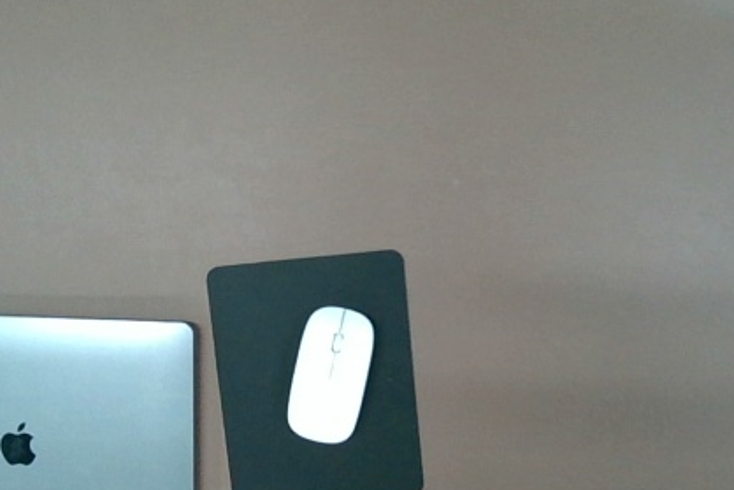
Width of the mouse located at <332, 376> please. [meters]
0.059
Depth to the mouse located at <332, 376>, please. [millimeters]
547
